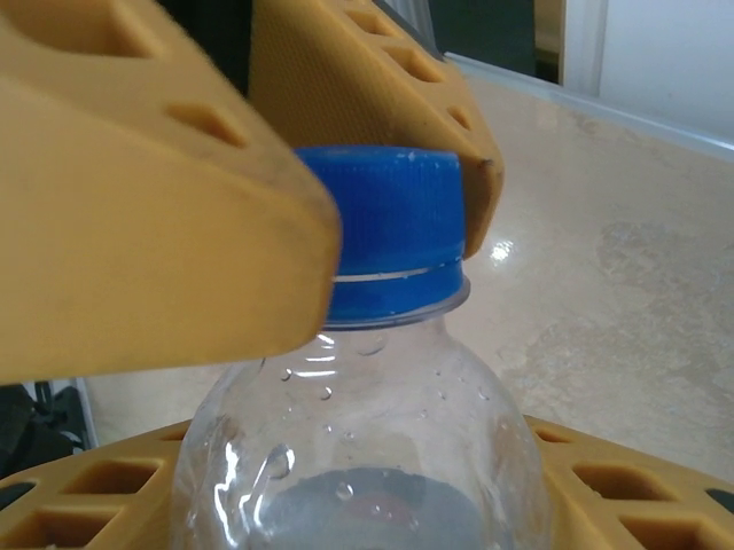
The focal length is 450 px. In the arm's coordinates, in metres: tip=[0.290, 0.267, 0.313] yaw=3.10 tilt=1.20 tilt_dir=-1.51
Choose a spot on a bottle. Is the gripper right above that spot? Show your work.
Bottle: at (375, 438)
Going straight down, the gripper lands at: (367, 435)
Error right in the image ≈ 0.010 m
Error up in the image ≈ -0.013 m
Image right, in the arm's axes = (cos(yaw), sin(yaw)) = (cos(3.10), sin(3.10)) = (-0.999, 0.042)
Image up, in the arm's axes = (-sin(yaw), cos(yaw)) = (-0.042, -0.999)
Move = error right × image right + error up × image up = 0.010 × (-0.999, 0.042) + (-0.013) × (-0.042, -0.999) = (-0.009, 0.013) m
Target = tip + move = (0.290, 0.267) + (-0.009, 0.013) = (0.281, 0.280) m
Distance to move = √((-0.009)² + 0.013²) = 0.016 m
Lined up (within 0.02 m)? 0.016 < 0.02, so yes
